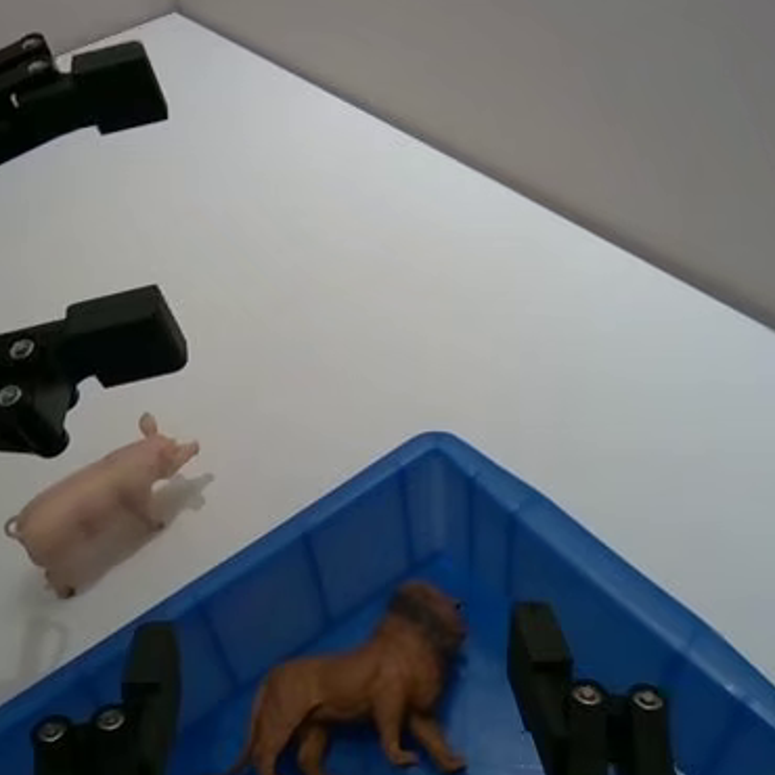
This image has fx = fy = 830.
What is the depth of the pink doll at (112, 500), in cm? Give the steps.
Real size ≈ 9.3 cm
Endpoints: (33, 560), (192, 442)
Size in the image = √((192 - 33)² + (560 - 442)²) = 198 px
Distance = focal length × real size / size in the image = 830 × 9.3 / 198 = 39.0 cm
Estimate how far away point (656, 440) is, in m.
0.407
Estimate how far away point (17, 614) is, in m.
0.390
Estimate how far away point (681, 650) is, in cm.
25.9
